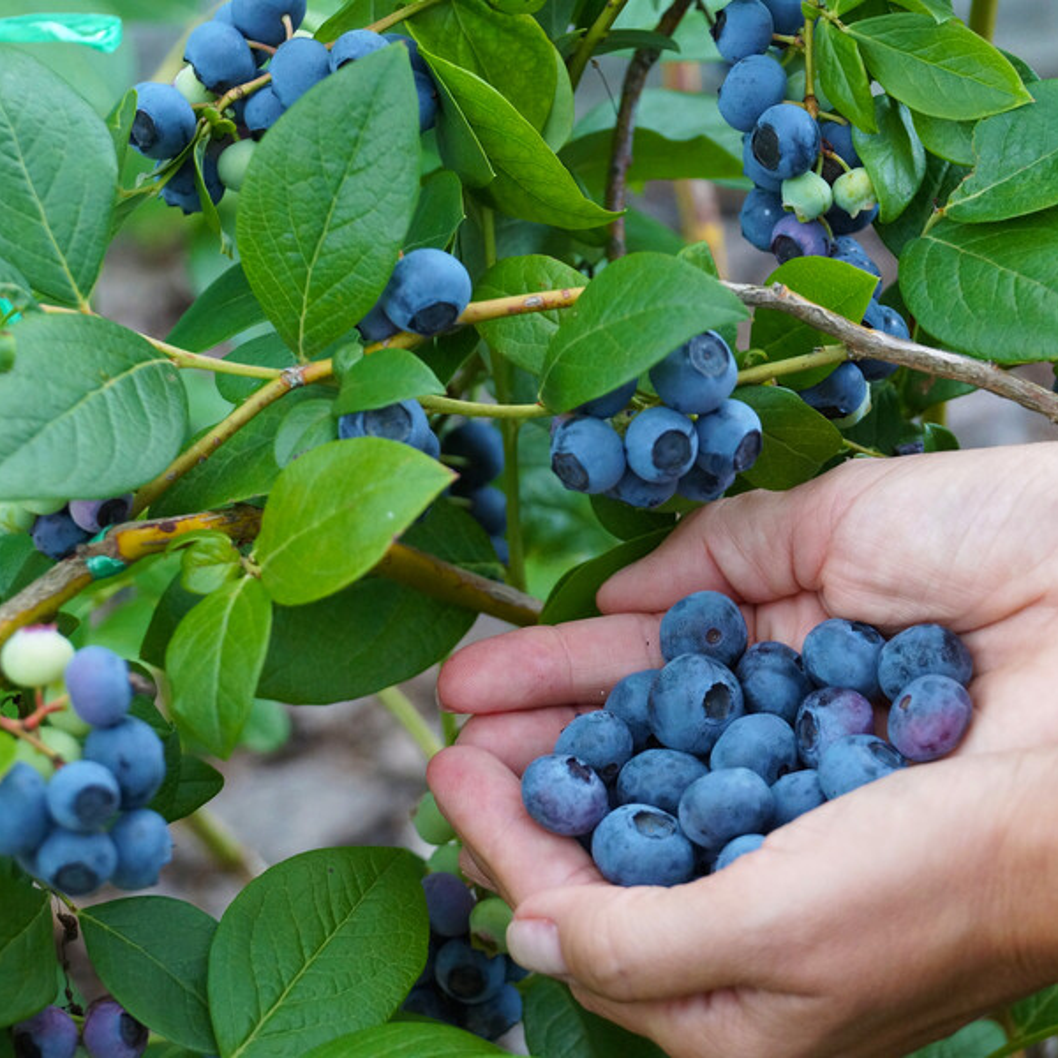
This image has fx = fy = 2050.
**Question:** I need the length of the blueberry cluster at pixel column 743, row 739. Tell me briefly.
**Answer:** close to 8.3 centimeters

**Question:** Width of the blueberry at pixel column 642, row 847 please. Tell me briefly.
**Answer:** Just about 1.8 centimeters.

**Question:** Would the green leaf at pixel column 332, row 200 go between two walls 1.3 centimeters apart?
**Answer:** No

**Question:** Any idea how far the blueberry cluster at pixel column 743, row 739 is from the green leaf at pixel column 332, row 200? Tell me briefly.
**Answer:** ~12.0 centimeters

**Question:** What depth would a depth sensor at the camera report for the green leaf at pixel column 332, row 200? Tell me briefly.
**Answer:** It's roughly 32.3 centimeters from the lens.

